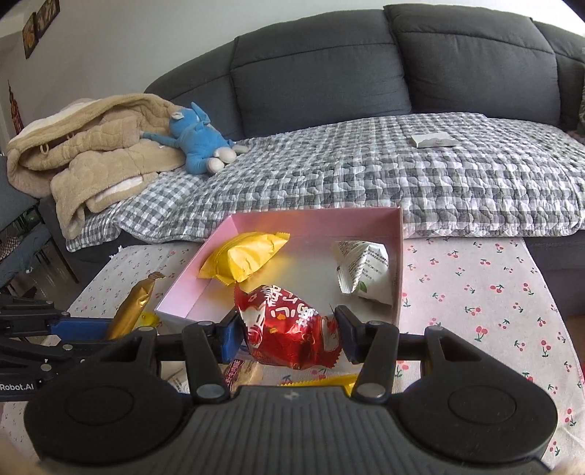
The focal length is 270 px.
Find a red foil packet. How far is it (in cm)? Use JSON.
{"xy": [289, 329], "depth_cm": 11.8}
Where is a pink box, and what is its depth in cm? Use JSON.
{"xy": [399, 256], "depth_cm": 25.2}
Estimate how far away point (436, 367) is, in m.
0.062
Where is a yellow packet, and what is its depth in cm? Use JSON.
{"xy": [249, 258], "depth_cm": 33.0}
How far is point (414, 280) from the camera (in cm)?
28.2
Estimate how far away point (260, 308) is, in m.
0.122
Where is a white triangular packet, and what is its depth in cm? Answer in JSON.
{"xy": [364, 269], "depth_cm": 25.4}
